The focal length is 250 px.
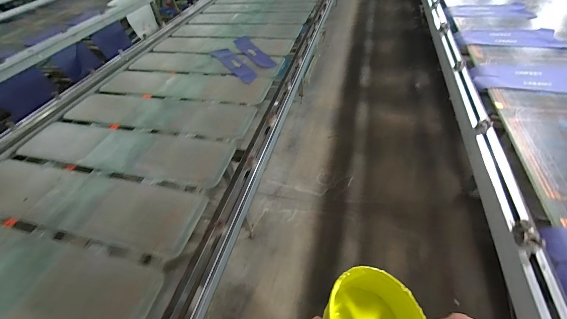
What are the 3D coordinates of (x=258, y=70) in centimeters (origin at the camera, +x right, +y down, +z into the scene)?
(-11.8, -42.3, 116.3)

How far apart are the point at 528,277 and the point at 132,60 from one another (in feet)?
5.428

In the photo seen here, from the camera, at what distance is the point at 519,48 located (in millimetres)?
1075

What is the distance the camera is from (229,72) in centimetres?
117.1

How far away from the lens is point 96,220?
0.717m

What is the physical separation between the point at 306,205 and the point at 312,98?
3.268 ft

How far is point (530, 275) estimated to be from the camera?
1.575 ft

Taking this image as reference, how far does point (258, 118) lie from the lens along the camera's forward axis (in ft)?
3.172

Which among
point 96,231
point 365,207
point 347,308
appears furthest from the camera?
point 365,207

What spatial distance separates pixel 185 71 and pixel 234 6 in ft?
2.700

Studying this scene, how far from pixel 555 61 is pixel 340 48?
1.726 m

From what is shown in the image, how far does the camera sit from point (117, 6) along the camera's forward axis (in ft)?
5.889

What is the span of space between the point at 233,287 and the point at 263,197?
1.708ft

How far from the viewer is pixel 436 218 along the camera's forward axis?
1.338m

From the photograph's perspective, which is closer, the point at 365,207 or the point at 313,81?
the point at 365,207

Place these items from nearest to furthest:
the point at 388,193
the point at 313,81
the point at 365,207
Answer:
the point at 365,207 → the point at 388,193 → the point at 313,81

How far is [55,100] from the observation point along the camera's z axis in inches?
40.73

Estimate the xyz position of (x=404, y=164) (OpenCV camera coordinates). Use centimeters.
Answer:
(76.4, 3.4, 154.6)

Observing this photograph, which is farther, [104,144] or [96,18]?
[96,18]

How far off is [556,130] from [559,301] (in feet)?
1.842

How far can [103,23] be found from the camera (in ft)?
5.672

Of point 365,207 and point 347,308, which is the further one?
point 365,207

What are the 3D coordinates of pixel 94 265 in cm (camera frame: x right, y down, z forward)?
(-51.4, 28.9, 66.7)
